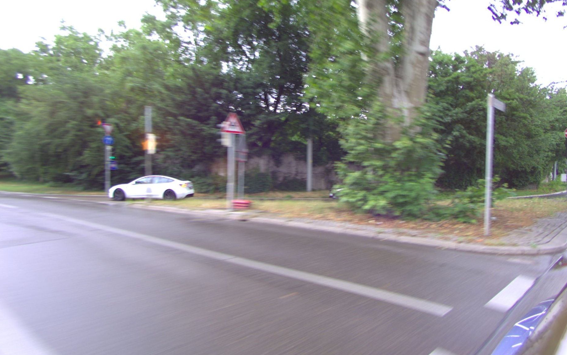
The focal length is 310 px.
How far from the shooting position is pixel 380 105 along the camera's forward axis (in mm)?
8370

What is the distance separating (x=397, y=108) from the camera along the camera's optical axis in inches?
304

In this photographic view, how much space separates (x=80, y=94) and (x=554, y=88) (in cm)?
3740

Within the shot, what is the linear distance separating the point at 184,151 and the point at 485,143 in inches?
854

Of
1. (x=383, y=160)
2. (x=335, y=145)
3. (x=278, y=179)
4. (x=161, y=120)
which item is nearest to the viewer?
(x=383, y=160)

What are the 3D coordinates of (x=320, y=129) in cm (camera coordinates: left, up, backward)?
(-302, 373, -2467)

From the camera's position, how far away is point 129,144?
22.6 metres

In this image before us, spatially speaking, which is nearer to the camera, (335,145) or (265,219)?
(265,219)

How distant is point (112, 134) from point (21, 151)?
7.05 metres

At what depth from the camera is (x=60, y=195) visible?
19.9 m

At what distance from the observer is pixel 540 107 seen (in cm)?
2746

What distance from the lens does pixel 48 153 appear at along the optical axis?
76.6 feet

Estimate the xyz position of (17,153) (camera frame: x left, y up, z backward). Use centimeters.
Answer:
(1982, 171, -2248)

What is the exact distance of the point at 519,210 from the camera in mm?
11114

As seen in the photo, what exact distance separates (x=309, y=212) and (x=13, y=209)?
1201cm

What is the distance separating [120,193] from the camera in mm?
16715

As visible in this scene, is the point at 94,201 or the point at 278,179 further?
the point at 278,179

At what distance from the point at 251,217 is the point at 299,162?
1426 cm

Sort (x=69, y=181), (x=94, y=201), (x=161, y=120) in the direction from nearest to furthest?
(x=94, y=201) → (x=161, y=120) → (x=69, y=181)

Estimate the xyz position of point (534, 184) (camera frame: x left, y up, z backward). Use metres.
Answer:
(-24.23, -0.61, -29.79)

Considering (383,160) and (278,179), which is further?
(278,179)

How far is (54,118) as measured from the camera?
21.0m

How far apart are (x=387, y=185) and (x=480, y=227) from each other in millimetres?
2413
